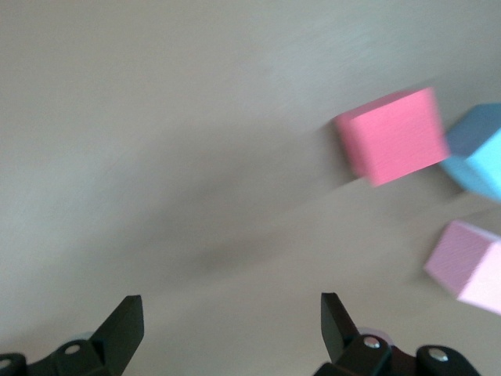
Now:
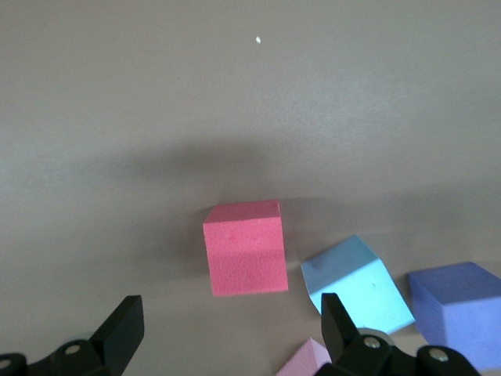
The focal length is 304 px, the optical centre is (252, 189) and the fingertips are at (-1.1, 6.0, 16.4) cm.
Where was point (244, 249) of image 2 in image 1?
[399, 129]
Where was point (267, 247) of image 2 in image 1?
[420, 121]
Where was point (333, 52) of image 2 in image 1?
out of view
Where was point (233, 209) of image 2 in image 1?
[367, 105]
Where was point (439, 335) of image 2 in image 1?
out of view
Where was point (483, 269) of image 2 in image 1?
out of view
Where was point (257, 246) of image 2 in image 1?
[410, 122]
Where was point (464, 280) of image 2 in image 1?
out of view
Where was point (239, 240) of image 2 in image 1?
[394, 122]
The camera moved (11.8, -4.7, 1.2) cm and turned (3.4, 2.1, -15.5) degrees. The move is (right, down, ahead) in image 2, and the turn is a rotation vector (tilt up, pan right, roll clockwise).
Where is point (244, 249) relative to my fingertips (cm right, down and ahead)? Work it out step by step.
Same point in image 1: (399, 129)
Lens distortion: small
With the camera's turn undone = (399, 129) rotated by (-3.4, -2.1, 15.5) degrees = (393, 187)
Shift in x = 393 - 244 = 149 px
Pixels from centre = 393 - 252 = 141 px
Depth = (focal length × move right - pixels from centre × move ahead) / shift = (304 × 11.8 - 141 × 1.2) / 149 = (3587.2 - 169.2) / 149 = 3418 / 149 = 22.9 cm
Right of the camera = (x - centre x) × depth / focal length = (244 - 252) × 22.9 / 304 = -0.6 cm
Down from the camera = (y - centre y) × depth / focal length = (249 - 189) × 22.9 / 304 = 4.5 cm
From the fingertips = (right, down, depth) - fingertips = (-0.6, 4.5, 22.9) - (-1.1, 6.0, 16.4) = (0.5, -1.5, 6.5) cm
Between the fingers? no
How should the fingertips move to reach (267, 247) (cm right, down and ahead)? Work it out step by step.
Same point in image 1: (420, 121)
Lens distortion: small
With the camera's turn undone = (420, 121) rotated by (-3.4, -2.1, 15.5) degrees = (414, 185)
Shift in x = 414 - 267 = 147 px
Pixels from centre = 414 - 252 = 162 px
Depth = (focal length × move right - pixels from centre × move ahead) / shift = (304 × 11.8 - 162 × 1.2) / 147 = (3587.2 - 194.4) / 147 = 3392.8 / 147 = 23.1 cm
Right of the camera = (x - centre x) × depth / focal length = (267 - 252) × 23.1 / 304 = 1.1 cm
Down from the camera = (y - centre y) × depth / focal length = (247 - 189) × 23.1 / 304 = 4.4 cm
From the fingertips = (right, down, depth) - fingertips = (1.1, 4.4, 23.1) - (-1.1, 6.0, 16.4) = (2.2, -1.6, 6.7) cm
Between the fingers? no
